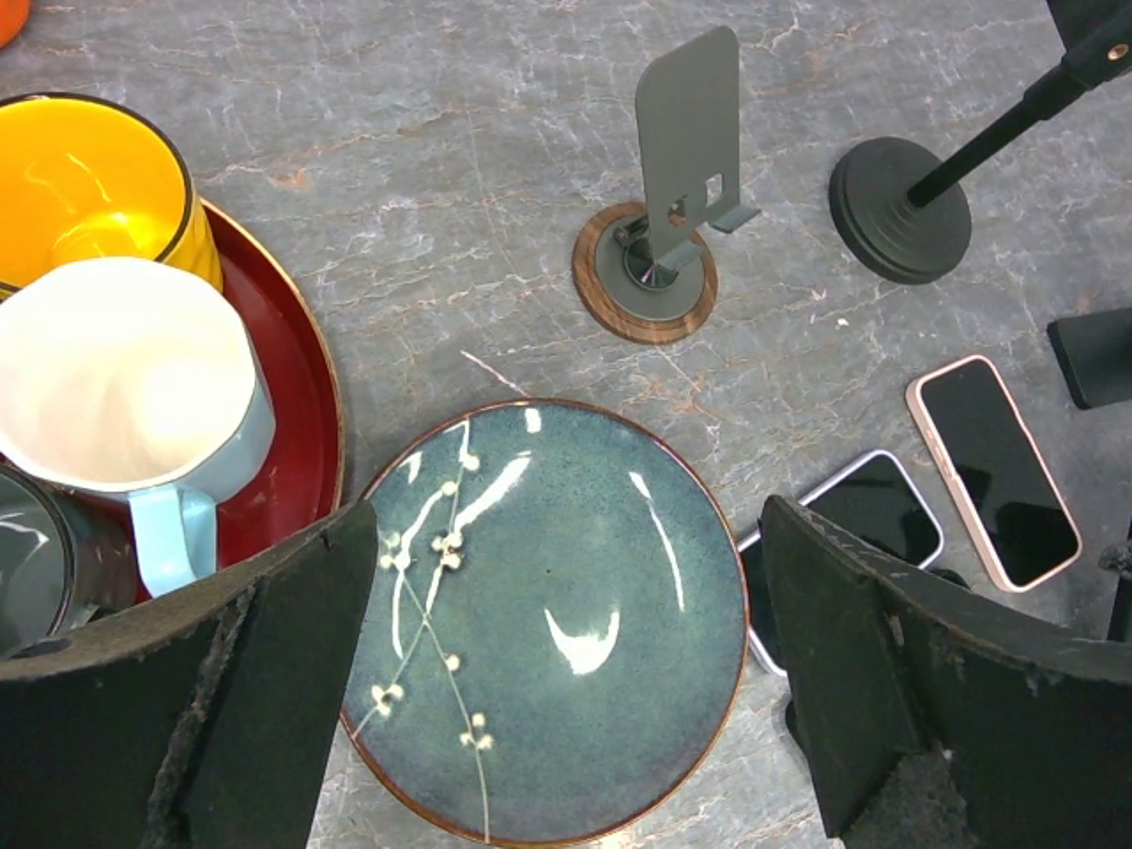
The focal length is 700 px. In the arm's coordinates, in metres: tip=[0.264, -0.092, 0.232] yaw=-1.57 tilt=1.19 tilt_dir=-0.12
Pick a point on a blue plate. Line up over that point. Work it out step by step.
Blue plate: pixel (549, 662)
Going straight down, the gripper lands at: (457, 584)
Offset right in the image ≈ 0.047 m
Offset up in the image ≈ -0.037 m
Image right, in the arm's axes = (cos(yaw), sin(yaw)) = (cos(-1.57), sin(-1.57)) = (0.001, -1.000)
Image up, in the arm's axes = (-sin(yaw), cos(yaw)) = (1.000, 0.001)
Move = offset right · image right + offset up · image up = 0.047 · (0.001, -1.000) + (-0.037) · (1.000, 0.001) = (-0.037, -0.047) m
Target = tip + move = (0.264, -0.092) + (-0.037, -0.047) = (0.227, -0.139) m
Distance to move = √((-0.037)² + (-0.047)²) = 0.060 m
Lined up already (within 0.02 m)? 0.060 ≥ 0.02, so no
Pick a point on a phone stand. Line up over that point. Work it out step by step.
Phone stand: pixel (646, 282)
Going straight down, the gripper lands at: (457, 584)
Offset right in the image ≈ 0.103 m
Offset up in the image ≈ 0.178 m
Image right, in the arm's axes = (cos(yaw), sin(yaw)) = (cos(-1.57), sin(-1.57)) = (0.001, -1.000)
Image up, in the arm's axes = (-sin(yaw), cos(yaw)) = (1.000, 0.001)
Move = offset right · image right + offset up · image up = 0.103 · (0.001, -1.000) + 0.178 · (1.000, 0.001) = (0.178, -0.103) m
Target = tip + move = (0.264, -0.092) + (0.178, -0.103) = (0.442, -0.195) m
Distance to move = √(0.178² + (-0.103)²) = 0.206 m
Lined up already (within 0.02 m)? 0.206 ≥ 0.02, so no
